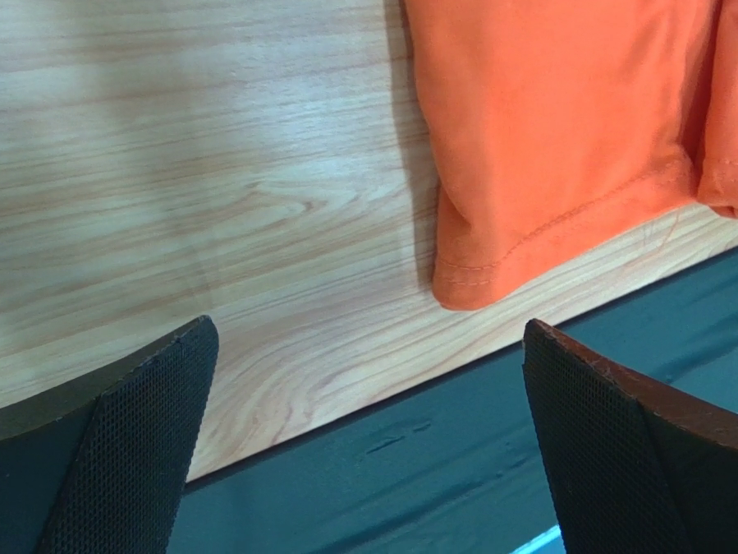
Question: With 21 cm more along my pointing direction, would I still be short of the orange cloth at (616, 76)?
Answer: nope

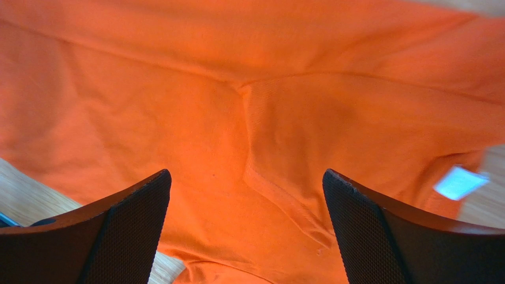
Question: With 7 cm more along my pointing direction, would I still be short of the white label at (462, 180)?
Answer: nope

